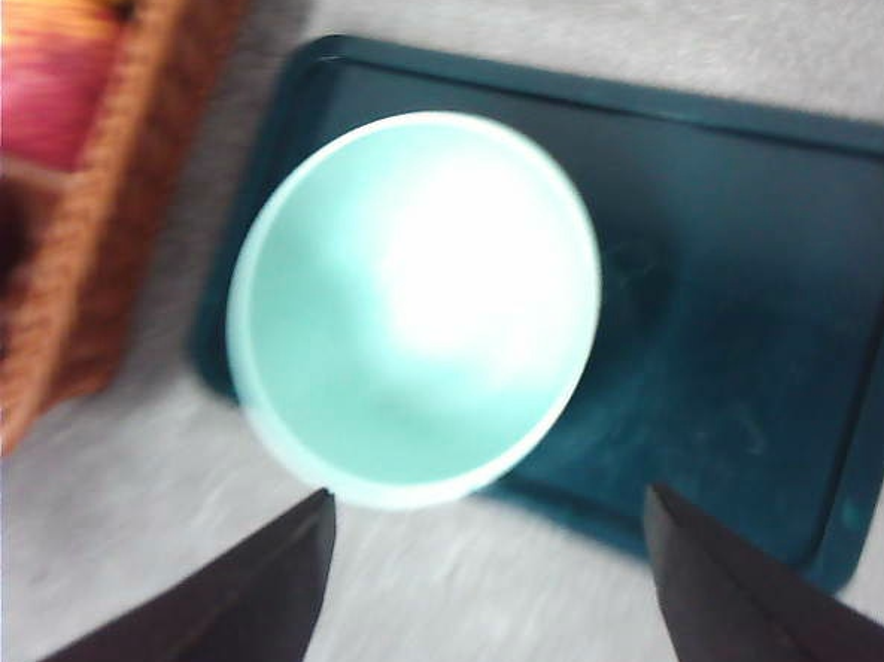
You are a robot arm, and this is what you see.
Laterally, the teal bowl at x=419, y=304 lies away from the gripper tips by 2.8 centimeters to the left.
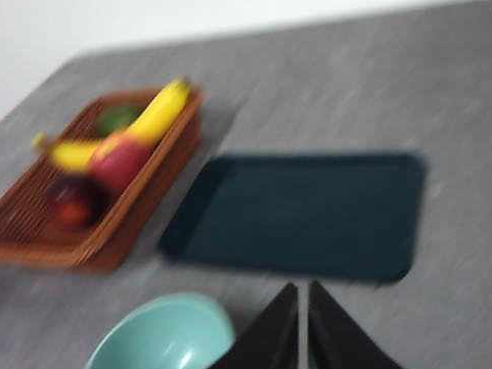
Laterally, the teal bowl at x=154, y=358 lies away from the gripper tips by 12.2 centimeters to the left.
